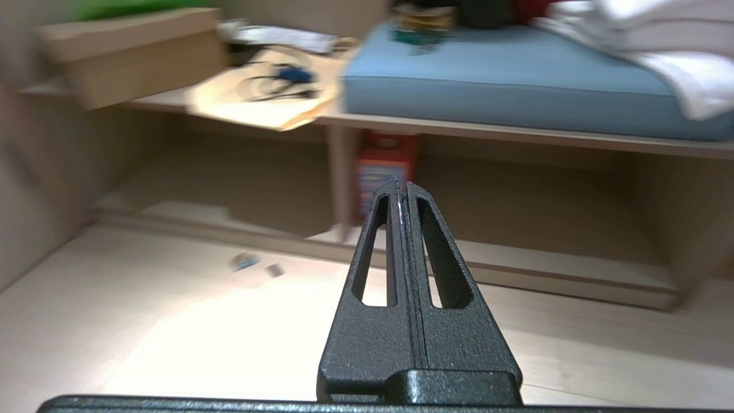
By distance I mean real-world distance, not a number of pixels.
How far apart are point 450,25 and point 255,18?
572 millimetres

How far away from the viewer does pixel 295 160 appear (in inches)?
47.53

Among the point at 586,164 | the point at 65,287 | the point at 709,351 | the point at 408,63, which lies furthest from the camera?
the point at 586,164

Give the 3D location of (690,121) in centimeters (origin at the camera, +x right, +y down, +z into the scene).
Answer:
(55.2, -15.2, 63.4)

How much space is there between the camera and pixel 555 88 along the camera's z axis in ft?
2.083

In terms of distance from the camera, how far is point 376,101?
68.4 cm

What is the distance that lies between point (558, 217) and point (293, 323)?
0.741 meters

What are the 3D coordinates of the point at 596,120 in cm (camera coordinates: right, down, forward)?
(40.0, -15.8, 65.3)

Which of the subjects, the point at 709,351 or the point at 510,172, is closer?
the point at 709,351

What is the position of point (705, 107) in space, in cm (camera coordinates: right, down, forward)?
(55.3, -16.8, 60.8)

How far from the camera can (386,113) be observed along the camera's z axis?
2.284ft

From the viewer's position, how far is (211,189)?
110.9 cm

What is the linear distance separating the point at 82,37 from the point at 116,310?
2.027 ft

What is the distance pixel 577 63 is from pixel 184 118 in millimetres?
1200

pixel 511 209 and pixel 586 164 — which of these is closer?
pixel 511 209

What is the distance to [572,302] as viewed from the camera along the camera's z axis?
0.875m

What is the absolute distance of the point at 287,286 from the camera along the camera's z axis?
0.958 meters

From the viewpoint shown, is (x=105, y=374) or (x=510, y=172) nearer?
(x=105, y=374)

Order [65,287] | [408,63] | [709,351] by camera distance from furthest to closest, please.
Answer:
[65,287]
[709,351]
[408,63]

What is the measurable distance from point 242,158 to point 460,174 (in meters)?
0.703

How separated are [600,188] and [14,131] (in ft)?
5.099

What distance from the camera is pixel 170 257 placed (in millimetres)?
1011

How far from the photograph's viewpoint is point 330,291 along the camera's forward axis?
3.121 feet
